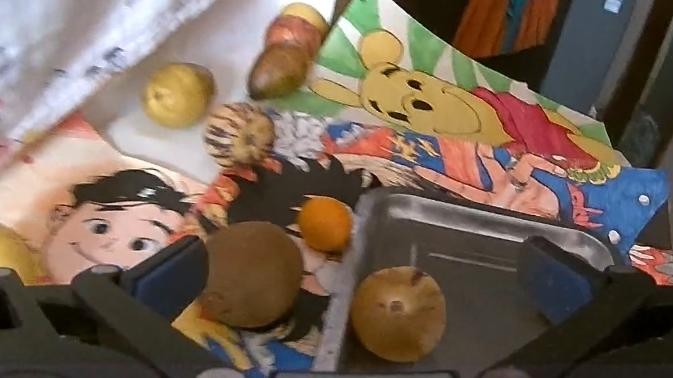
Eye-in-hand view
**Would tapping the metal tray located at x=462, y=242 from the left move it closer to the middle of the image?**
No

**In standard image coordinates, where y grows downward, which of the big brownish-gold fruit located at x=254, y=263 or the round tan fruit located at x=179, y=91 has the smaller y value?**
The round tan fruit

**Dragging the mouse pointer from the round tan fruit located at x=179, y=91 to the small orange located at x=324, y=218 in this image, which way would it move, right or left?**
Right

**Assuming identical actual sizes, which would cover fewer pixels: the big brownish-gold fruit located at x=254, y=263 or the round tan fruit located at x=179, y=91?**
The round tan fruit

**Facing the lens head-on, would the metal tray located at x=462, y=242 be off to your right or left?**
Left

